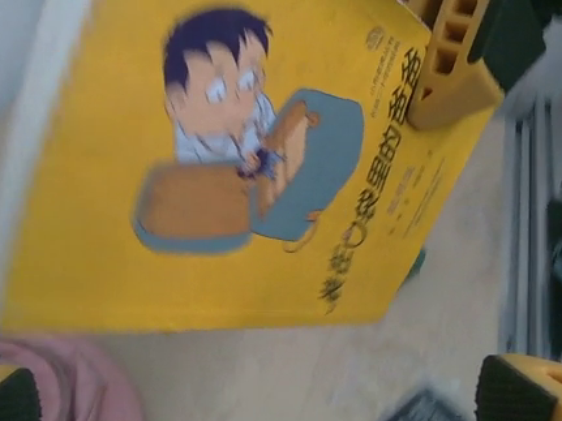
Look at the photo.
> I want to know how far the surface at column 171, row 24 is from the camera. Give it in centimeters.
That's 12.8 cm.
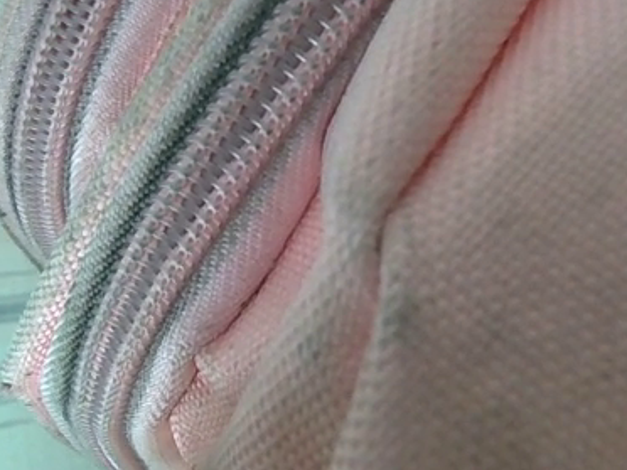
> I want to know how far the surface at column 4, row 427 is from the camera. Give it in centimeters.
That's 62.0 cm.
